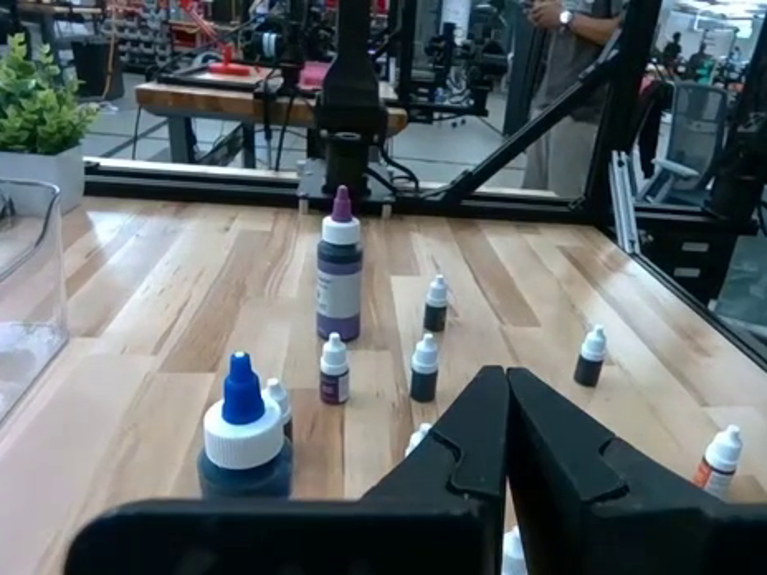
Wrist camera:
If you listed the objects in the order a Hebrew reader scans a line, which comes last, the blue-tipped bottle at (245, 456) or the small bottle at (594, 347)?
the blue-tipped bottle

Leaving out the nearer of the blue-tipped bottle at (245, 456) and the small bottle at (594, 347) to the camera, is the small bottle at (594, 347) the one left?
yes

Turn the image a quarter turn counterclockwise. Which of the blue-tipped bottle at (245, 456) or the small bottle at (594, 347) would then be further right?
the blue-tipped bottle

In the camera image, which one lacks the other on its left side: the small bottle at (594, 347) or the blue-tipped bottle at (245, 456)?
the blue-tipped bottle

